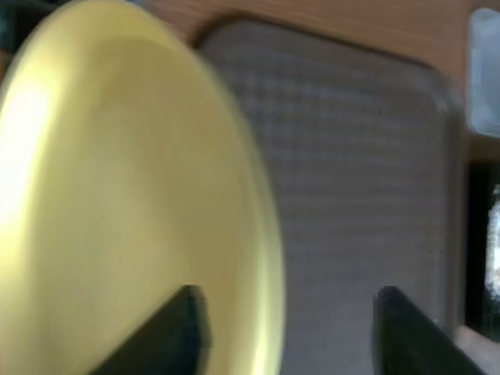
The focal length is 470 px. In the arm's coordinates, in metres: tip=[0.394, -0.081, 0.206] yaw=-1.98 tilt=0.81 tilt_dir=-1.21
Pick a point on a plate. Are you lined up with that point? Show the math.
Plate: at (107, 188)
Spot straight below the gripper: (97, 241)
Error right in the picture ~ 0.003 m
Error up in the picture ~ 0.022 m
Picture right, in the arm's axes = (cos(yaw), sin(yaw)) = (cos(-1.98), sin(-1.98)) = (-0.398, -0.917)
Picture up, in the arm's axes = (-sin(yaw), cos(yaw)) = (0.917, -0.398)
Move = error right * picture right + error up * picture up = 0.003 * (-0.398, -0.917) + 0.022 * (0.917, -0.398) = (0.019, -0.012) m
Goal = tip + move = (0.394, -0.081) + (0.019, -0.012) = (0.413, -0.093) m
Length of the move = sqrt(0.019**2 + (-0.012)**2) = 0.022 m
Lined up (within 0.02 m)? 0.022 >= 0.02, so no
